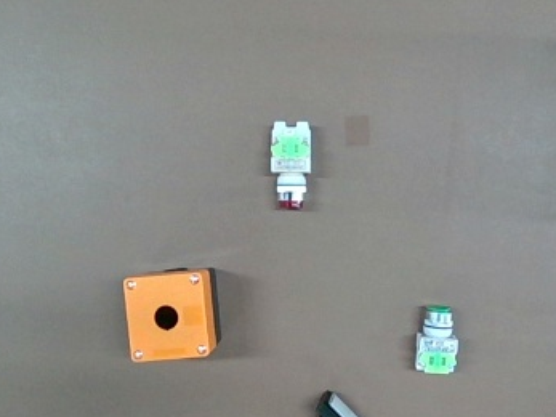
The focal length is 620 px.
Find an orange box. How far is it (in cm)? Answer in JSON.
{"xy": [172, 308], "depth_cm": 56.5}
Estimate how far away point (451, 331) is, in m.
0.607
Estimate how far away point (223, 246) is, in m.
0.616
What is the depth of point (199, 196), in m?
0.613
